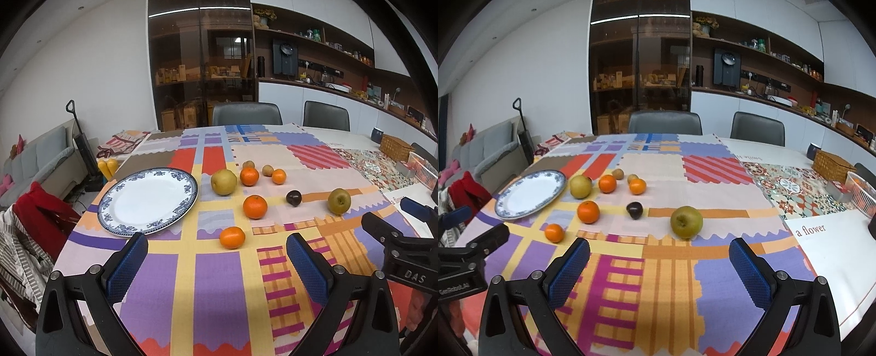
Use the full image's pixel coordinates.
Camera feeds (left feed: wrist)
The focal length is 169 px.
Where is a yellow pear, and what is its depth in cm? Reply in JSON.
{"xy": [223, 182], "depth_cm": 30.1}
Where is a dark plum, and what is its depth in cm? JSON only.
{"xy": [293, 198], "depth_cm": 27.8}
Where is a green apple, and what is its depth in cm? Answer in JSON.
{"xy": [340, 201], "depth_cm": 24.1}
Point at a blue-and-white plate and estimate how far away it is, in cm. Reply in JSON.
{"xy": [147, 201], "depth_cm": 31.3}
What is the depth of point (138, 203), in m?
0.309
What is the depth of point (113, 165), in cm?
110.1
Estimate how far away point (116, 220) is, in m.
0.263
